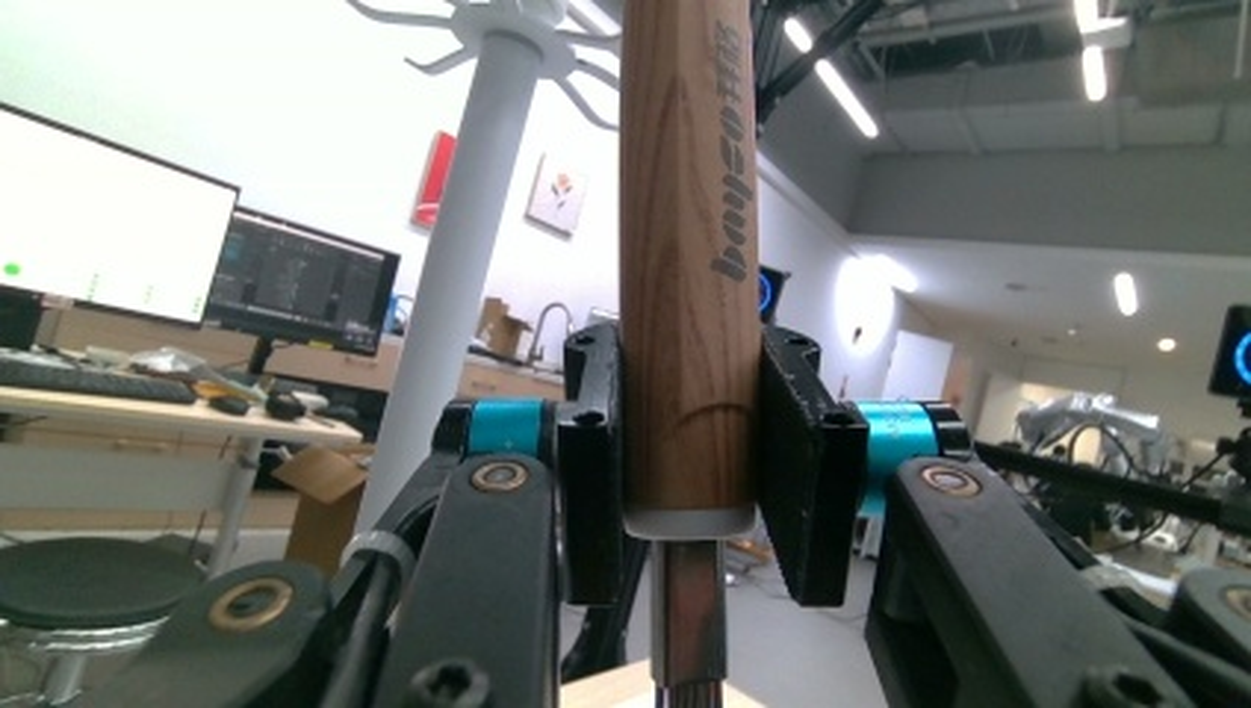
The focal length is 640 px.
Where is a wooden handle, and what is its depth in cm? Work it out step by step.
Location: (688, 101)
Opposite edges: (624, 269), (756, 269)
Size in pixels = 756 - 624 = 132 px
True size ≈ 2.0 cm
Depth = focal length * true size / size in pixels = 640 * 2.0 / 132 = 9.7 cm
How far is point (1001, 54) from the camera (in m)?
4.785
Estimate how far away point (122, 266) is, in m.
1.409
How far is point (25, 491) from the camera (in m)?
1.452
